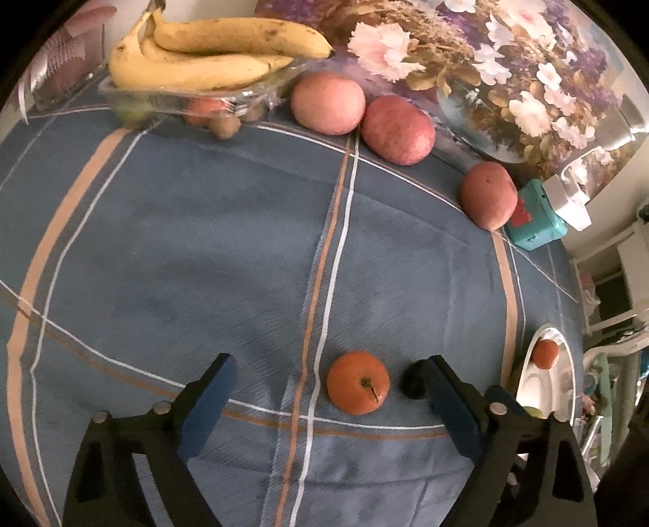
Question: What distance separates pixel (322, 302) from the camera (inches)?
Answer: roughly 6.1 inches

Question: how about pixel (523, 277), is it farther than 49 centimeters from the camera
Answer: no

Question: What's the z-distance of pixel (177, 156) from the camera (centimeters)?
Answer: roughly 15.1 centimeters

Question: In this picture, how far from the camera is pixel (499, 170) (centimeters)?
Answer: roughly 20.4 centimeters

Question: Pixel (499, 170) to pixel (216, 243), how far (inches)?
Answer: roughly 11.1 inches

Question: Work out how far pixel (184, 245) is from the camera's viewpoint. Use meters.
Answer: roughly 0.136 meters

